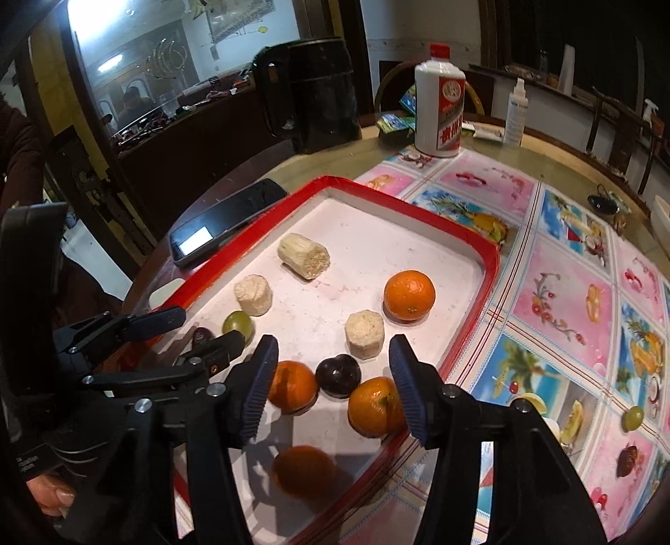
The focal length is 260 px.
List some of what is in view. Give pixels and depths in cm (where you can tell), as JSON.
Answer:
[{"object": "green grape", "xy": [238, 323], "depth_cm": 18.1}, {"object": "red-rimmed white tray", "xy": [482, 294], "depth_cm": 17.4}, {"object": "dark fruit", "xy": [627, 461]}, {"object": "spray bottle", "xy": [515, 113], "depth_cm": 35.1}, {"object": "dark plum", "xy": [338, 375], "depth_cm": 14.5}, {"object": "white bottle", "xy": [440, 109], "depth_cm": 28.5}]

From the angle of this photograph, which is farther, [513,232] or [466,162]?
[466,162]

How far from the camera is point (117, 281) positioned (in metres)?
0.927

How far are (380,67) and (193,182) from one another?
4.677 feet

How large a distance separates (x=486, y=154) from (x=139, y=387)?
1.717ft

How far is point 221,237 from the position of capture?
0.905 feet

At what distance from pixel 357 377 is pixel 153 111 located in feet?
4.447

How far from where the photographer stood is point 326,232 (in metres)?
0.256

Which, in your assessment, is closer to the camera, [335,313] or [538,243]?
[335,313]

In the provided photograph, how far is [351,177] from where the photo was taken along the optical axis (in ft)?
1.098

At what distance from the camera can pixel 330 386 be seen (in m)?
0.146

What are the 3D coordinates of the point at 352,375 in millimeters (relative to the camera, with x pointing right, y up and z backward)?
(12, -60, -146)

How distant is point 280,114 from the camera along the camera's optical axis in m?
0.396

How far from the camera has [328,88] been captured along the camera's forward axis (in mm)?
377

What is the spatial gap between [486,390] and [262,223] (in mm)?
241

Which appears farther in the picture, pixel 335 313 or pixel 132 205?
pixel 132 205

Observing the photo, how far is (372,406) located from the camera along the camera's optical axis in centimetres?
12.7

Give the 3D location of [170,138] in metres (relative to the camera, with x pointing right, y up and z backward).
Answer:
(-0.685, 0.581, -0.815)
